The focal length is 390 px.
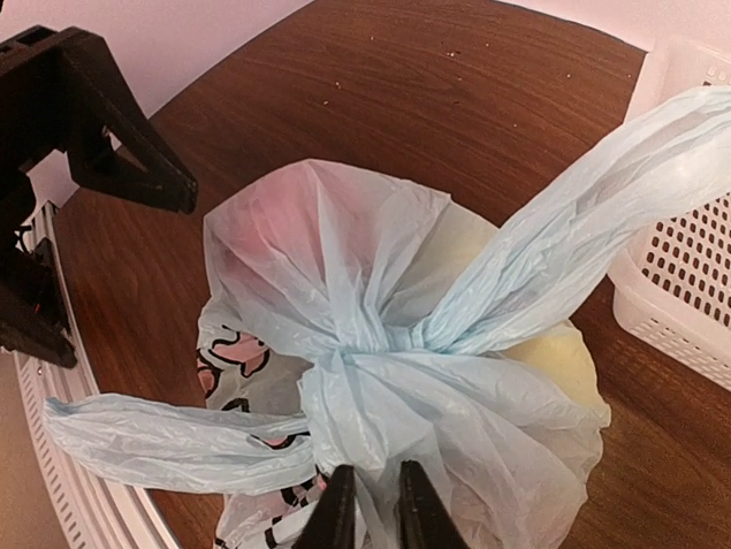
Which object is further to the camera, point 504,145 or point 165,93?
point 165,93

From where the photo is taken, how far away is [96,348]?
0.329 m

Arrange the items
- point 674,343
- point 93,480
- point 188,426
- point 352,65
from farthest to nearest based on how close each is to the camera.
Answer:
point 352,65 > point 93,480 > point 674,343 > point 188,426

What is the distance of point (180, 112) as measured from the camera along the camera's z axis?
501 mm

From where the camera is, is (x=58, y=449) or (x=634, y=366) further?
(x=58, y=449)

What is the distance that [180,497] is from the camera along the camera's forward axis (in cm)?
24.1

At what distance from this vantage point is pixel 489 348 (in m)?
0.112

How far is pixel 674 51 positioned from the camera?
201mm

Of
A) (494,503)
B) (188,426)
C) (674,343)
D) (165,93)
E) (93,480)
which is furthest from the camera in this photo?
(165,93)

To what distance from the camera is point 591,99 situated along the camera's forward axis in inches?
12.72

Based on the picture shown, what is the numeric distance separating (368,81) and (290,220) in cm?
33.2

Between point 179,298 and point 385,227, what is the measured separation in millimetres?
257

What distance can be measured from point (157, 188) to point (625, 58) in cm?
49.8

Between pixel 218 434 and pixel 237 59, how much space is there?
1.947ft

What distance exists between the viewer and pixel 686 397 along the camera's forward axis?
0.188m

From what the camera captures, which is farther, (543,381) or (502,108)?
(502,108)

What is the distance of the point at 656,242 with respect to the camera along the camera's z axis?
0.781 feet

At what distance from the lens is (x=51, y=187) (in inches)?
19.71

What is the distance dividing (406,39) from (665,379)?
1.539 ft

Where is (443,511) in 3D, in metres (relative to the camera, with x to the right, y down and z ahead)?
(0.015, 0.047, 0.067)

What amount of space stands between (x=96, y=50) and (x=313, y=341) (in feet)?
0.440

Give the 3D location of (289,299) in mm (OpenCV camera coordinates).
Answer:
(-26, 9, 132)

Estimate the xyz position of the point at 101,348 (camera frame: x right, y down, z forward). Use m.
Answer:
(-0.266, 0.074, 0.328)
